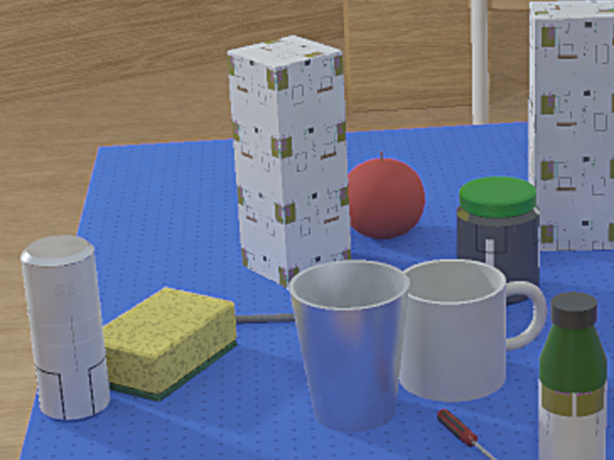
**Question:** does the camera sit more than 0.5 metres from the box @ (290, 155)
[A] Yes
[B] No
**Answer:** [A]

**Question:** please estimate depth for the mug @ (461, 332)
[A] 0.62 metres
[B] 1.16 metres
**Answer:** [B]

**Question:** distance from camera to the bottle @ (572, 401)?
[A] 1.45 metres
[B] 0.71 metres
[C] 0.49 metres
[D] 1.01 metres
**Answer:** [D]

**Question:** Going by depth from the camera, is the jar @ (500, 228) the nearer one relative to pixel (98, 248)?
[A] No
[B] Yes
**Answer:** [B]

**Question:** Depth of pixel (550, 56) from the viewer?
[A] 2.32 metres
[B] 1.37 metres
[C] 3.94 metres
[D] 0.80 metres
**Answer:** [B]

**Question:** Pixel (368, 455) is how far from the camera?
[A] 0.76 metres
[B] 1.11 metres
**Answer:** [B]

